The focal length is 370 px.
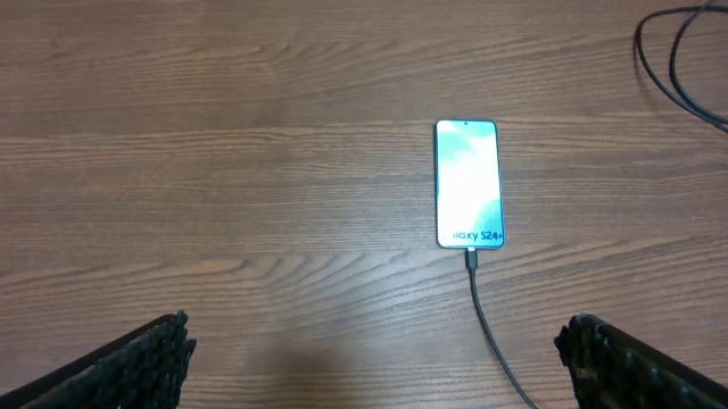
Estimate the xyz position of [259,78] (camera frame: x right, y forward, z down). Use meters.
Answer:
(-0.135, 0.474, -0.163)

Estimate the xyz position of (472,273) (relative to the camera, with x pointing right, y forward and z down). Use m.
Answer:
(0.119, 0.409, 0.075)

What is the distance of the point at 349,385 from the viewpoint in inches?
14.97

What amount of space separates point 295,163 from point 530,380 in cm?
35.3

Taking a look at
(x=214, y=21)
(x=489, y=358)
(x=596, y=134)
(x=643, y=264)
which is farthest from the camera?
(x=214, y=21)

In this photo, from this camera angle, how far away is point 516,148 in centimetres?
45.4

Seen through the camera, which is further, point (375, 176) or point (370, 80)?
point (370, 80)

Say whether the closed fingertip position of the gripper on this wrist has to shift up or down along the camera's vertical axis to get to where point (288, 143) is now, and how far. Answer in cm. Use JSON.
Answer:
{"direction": "up", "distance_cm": 10.9}

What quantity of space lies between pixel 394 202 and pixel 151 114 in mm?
321

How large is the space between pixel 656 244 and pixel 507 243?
0.18 m

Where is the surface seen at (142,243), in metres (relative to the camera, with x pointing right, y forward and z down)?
(-0.252, 0.416, 0.043)

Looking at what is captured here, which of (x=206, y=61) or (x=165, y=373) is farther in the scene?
(x=206, y=61)

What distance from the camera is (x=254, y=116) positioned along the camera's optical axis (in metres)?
0.46

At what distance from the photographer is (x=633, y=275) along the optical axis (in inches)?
16.35

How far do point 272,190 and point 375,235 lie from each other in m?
0.13

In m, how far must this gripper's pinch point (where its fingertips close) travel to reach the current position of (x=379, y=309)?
0.32

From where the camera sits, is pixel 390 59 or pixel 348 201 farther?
pixel 390 59

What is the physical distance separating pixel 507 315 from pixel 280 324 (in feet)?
0.81

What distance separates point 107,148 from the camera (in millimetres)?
446

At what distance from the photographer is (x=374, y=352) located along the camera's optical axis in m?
0.39

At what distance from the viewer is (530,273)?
0.41m

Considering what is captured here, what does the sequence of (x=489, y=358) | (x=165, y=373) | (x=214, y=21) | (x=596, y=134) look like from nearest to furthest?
(x=165, y=373) < (x=489, y=358) < (x=596, y=134) < (x=214, y=21)

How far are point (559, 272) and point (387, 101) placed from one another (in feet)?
0.94

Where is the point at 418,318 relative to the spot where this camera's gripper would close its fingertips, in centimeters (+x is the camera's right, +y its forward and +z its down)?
(5.8, 30.4, 8.9)

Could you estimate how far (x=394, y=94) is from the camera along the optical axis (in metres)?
0.47

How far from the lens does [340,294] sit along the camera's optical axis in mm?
404

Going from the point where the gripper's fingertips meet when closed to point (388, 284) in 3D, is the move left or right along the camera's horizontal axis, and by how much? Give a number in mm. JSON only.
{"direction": "right", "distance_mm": 27}
